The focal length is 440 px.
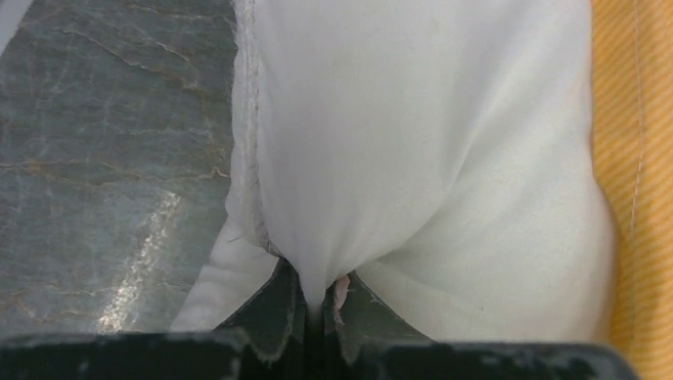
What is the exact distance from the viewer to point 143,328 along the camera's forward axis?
1.019ft

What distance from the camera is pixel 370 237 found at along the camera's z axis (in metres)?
0.135

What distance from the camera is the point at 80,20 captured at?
311 mm

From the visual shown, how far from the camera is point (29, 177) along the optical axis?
0.297 m

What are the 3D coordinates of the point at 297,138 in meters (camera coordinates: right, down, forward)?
(-0.012, -0.015, 0.129)

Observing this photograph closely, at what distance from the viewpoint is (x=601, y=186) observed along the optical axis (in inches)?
6.88

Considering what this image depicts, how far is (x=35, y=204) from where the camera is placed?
0.976 ft

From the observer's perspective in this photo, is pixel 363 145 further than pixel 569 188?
No

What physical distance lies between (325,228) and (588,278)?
112 mm

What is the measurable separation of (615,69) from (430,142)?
0.086 metres

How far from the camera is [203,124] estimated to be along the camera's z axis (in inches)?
12.98

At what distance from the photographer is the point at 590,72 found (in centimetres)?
18.0

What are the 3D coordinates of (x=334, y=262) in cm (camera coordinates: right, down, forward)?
(-0.1, 1.9, 11.8)

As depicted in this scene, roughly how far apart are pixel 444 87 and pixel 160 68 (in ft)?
0.793

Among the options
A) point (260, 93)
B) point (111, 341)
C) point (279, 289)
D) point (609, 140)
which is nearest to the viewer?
point (111, 341)

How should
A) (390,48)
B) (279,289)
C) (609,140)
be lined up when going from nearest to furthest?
1. (279,289)
2. (390,48)
3. (609,140)

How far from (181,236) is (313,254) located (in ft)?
0.737

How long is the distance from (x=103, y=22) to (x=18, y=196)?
0.137 meters

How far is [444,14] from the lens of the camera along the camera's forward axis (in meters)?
0.162

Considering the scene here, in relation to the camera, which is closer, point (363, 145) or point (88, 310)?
point (363, 145)

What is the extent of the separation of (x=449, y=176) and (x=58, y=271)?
27.9 centimetres

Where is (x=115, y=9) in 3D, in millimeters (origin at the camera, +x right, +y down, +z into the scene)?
(-162, -132, 318)

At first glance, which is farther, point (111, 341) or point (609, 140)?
point (609, 140)
